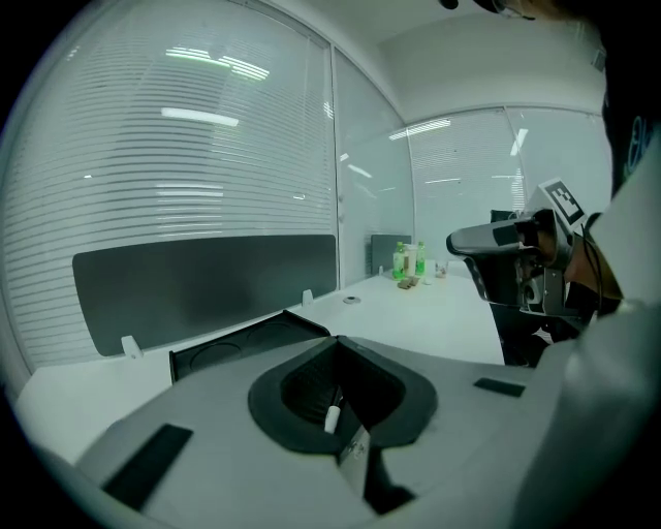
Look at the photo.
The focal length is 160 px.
Camera distance of the spot at pixel x=422, y=184? A rough figure will do. 147 cm
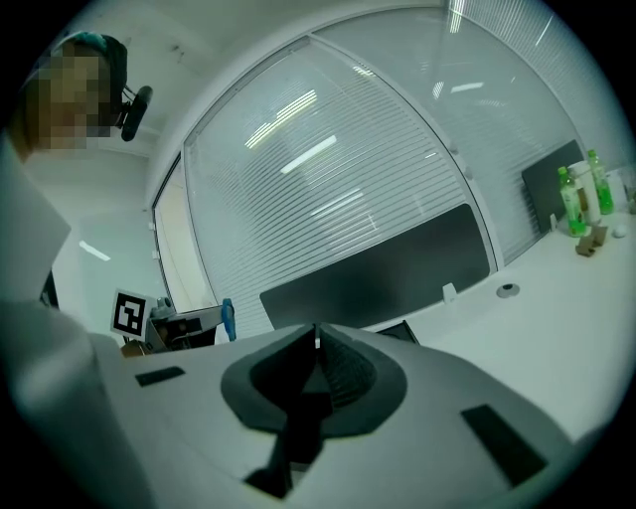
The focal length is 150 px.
Camera distance of the spot at pixel x=452, y=260? A rough figure will do. 35 cm
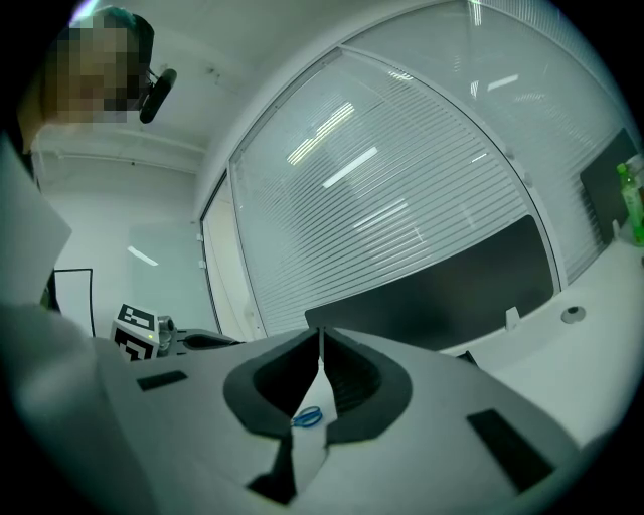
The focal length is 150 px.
Camera distance of the spot at pixel x=413, y=153? A rough figure will do. 39 cm
